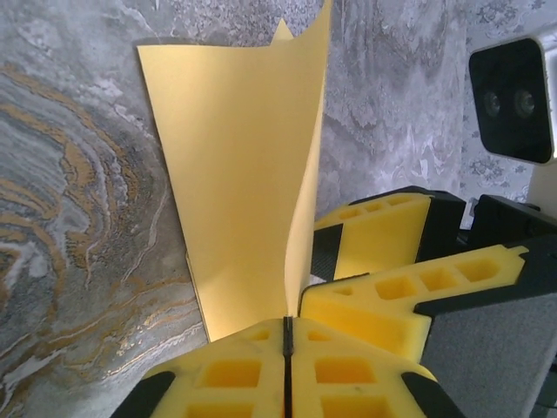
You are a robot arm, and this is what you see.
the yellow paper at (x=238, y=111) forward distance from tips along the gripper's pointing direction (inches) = 1.7
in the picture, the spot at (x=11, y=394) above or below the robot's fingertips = below
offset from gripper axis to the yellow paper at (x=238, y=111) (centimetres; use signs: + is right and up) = [-1.6, 5.3]
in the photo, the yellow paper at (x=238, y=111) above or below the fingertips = above
